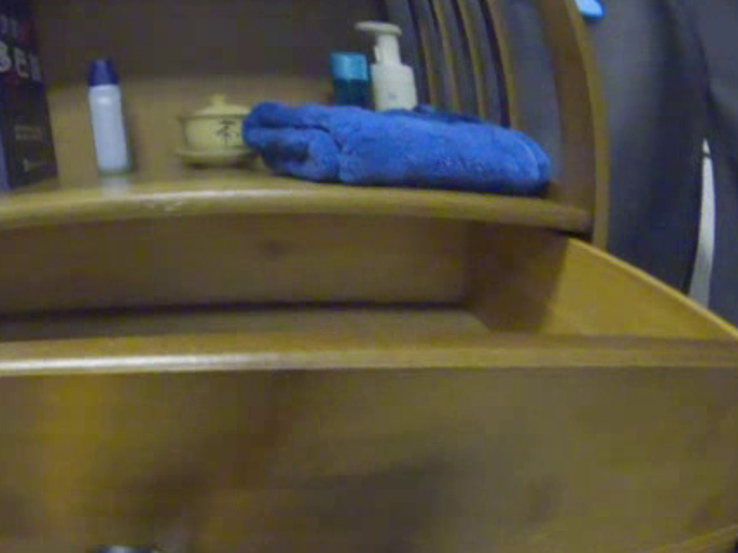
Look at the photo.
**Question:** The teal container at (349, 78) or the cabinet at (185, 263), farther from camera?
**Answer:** Comparing how far the teal container at (349, 78) and the cabinet at (185, 263) are from the camera, the farther is the teal container.

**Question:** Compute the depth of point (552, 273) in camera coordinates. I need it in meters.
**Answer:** In camera coordinates, point (552, 273) has a depth of 0.358 meters.

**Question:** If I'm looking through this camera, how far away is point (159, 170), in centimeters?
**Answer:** Point (159, 170) is at a depth of 54.2 centimeters.

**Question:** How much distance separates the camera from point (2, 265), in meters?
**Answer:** Seen from the camera, point (2, 265) lies at a depth of 0.340 meters.

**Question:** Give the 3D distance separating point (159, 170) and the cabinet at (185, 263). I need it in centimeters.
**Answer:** Straight-line distance, point (159, 170) to the cabinet at (185, 263): 21.1 centimeters.

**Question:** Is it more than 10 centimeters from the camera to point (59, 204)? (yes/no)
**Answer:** Yes

